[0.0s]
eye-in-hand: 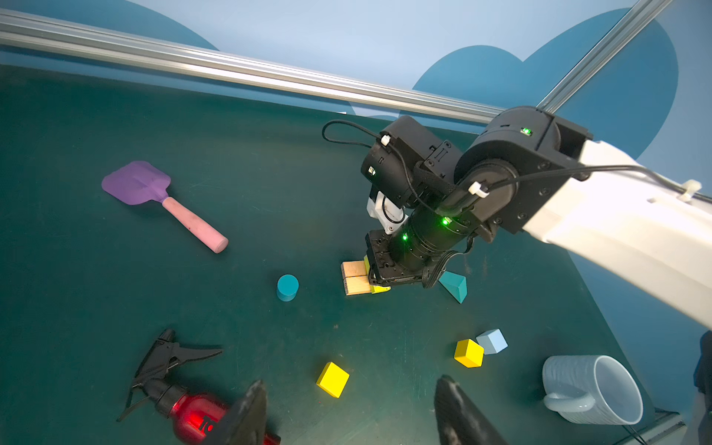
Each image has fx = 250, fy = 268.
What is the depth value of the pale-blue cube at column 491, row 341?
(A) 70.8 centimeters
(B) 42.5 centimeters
(B)
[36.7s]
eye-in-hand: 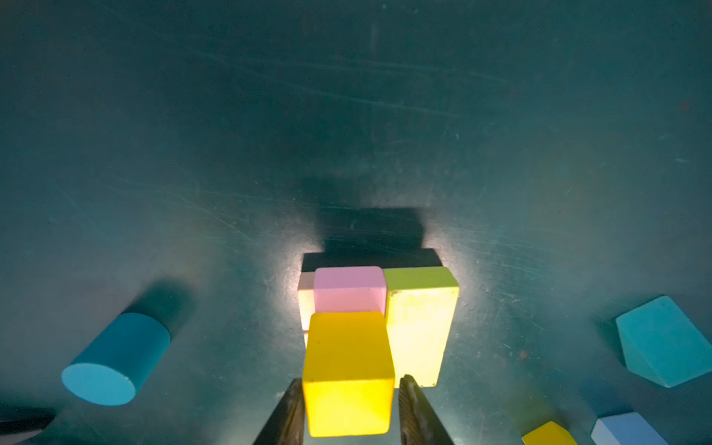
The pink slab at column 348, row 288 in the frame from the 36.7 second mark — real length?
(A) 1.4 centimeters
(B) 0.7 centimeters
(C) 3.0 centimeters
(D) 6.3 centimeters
(C)
